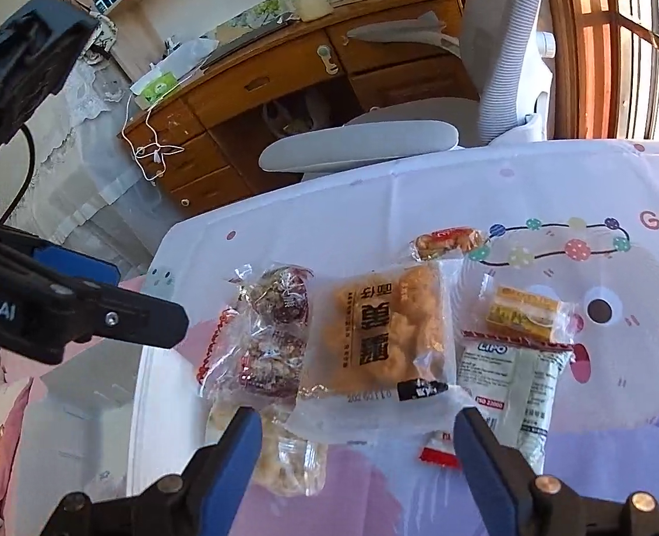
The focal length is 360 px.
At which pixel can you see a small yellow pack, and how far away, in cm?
(525, 311), 18.4 cm

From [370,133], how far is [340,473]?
0.34 meters

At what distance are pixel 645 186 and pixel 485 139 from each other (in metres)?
0.23

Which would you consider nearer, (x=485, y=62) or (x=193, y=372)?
(x=193, y=372)

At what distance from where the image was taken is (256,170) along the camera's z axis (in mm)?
1318

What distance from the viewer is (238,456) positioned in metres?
0.09

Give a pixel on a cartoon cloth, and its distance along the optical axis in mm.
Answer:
[648, 442], 118 mm

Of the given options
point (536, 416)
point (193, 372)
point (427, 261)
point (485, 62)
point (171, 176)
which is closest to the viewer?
point (536, 416)

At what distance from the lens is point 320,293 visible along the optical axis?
23.3 centimetres

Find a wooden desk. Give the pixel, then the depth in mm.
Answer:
(269, 87), 931 mm

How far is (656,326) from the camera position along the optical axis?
15.3 cm

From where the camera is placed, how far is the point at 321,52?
826mm

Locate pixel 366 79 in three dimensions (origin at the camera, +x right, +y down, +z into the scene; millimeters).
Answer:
(90, -519, 872)

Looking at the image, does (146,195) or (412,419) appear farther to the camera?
(146,195)

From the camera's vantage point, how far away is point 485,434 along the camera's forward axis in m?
0.09

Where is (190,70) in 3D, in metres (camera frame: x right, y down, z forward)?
(-0.538, -0.771, 1.144)

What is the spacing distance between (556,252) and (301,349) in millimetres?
191

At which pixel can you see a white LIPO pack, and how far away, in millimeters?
(514, 384), 165 millimeters

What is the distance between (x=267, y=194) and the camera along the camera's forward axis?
16.37 inches

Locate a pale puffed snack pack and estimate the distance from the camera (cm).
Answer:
[292,460], 17.9 cm

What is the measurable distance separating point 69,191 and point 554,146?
5.322 feet

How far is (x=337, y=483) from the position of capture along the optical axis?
187mm

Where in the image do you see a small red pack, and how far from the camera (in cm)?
(444,241), 23.6 cm
